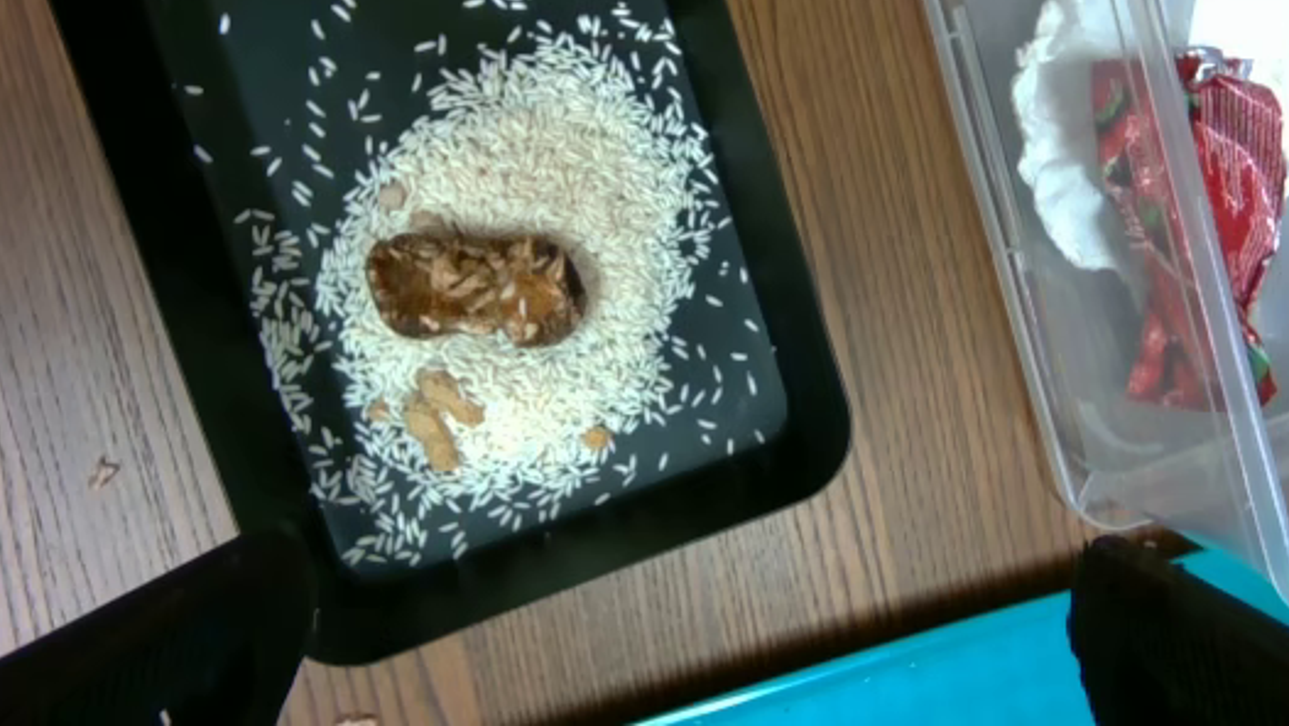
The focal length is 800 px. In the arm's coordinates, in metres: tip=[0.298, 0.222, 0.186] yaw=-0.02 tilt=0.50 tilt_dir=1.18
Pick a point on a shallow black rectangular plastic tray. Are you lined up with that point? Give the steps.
Shallow black rectangular plastic tray: at (385, 611)
Going straight down, the gripper lands at: (586, 385)
Gap right in the image ≈ -0.066 m
Gap up in the image ≈ -0.075 m
Image right, in the arm's axes = (cos(yaw), sin(yaw)) = (cos(-0.02), sin(-0.02)) = (1.000, -0.020)
Image up, in the arm's axes = (-sin(yaw), cos(yaw)) = (0.020, 1.000)
Move = gap right × image right + gap up × image up = -0.066 × (1.000, -0.020) + (-0.075) × (0.020, 1.000) = (-0.068, -0.074) m
New position = tip + move = (0.298, 0.222) + (-0.068, -0.074) = (0.230, 0.148) m
Distance to move = √((-0.068)² + (-0.074)²) = 0.100 m
Lined up (within 0.02 m)? 0.100 ≥ 0.02, so no
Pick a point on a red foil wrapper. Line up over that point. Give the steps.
Red foil wrapper: at (1236, 111)
Going straight down, the gripper lands at: (586, 385)
Gap right in the image ≈ 0.208 m
Gap up in the image ≈ 0.094 m
Image right, in the arm's axes = (cos(yaw), sin(yaw)) = (cos(-0.02), sin(-0.02)) = (1.000, -0.020)
Image up, in the arm's axes = (-sin(yaw), cos(yaw)) = (0.020, 1.000)
Move = gap right × image right + gap up × image up = 0.208 × (1.000, -0.020) + 0.094 × (0.020, 1.000) = (0.210, 0.090) m
New position = tip + move = (0.298, 0.222) + (0.210, 0.090) = (0.508, 0.312) m
Distance to move = √(0.210² + 0.090²) = 0.228 m
Lined up already (within 0.02 m)? 0.228 ≥ 0.02, so no
